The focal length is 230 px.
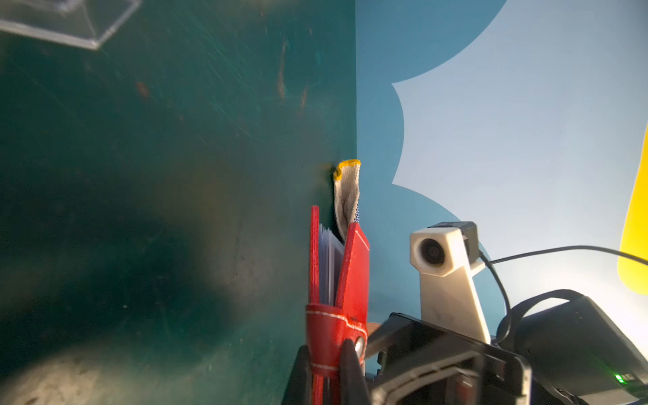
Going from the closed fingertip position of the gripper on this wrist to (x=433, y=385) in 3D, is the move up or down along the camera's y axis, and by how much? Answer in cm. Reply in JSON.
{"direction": "down", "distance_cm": 5.3}

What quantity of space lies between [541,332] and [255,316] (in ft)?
0.756

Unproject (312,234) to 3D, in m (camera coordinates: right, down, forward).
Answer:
(-0.003, 0.008, 0.100)

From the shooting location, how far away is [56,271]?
0.257 ft

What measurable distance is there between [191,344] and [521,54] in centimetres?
64.4

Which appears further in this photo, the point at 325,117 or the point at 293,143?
the point at 325,117

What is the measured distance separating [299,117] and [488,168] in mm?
441

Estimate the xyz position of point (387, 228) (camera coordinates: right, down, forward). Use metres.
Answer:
(0.165, 0.033, 0.554)

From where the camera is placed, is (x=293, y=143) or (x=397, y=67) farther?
(x=397, y=67)

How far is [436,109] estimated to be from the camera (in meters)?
0.480

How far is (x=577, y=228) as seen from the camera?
44.2 cm

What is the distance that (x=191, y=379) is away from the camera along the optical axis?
5.11 inches

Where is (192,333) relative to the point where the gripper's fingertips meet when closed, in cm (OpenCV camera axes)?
(-7.3, 1.3, 3.4)

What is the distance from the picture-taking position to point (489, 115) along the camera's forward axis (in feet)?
1.499

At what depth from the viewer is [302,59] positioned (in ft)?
0.798

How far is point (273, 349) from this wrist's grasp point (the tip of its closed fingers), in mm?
138

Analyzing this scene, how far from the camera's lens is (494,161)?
0.469 metres

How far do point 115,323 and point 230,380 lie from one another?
9.5cm

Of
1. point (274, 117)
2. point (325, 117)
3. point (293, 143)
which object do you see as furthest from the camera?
point (325, 117)

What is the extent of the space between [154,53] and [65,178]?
65 mm

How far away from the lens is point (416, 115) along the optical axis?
1.614 feet

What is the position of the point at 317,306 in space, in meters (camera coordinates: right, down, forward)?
(-0.001, 0.032, 0.085)

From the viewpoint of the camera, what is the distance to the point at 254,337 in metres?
0.182

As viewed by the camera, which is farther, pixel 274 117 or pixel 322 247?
pixel 274 117

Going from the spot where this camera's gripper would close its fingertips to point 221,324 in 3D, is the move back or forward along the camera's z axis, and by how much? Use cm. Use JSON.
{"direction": "forward", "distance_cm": 5.4}

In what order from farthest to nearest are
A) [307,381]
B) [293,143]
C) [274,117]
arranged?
[293,143] > [274,117] > [307,381]

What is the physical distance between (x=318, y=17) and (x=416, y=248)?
0.284 metres
